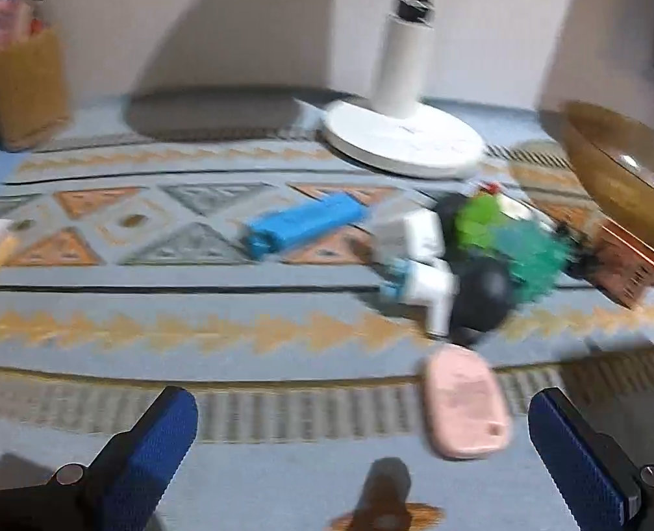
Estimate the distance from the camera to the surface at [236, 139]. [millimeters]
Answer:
roughly 345 mm
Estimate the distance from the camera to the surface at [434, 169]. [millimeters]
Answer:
roughly 311 mm
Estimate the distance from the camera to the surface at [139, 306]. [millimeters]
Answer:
roughly 197 mm
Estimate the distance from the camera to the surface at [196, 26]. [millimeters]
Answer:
roughly 366 mm
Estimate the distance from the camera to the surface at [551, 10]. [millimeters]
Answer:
roughly 352 mm
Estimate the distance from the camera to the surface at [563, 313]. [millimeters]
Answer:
roughly 218 mm
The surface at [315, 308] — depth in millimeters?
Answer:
roughly 208 mm
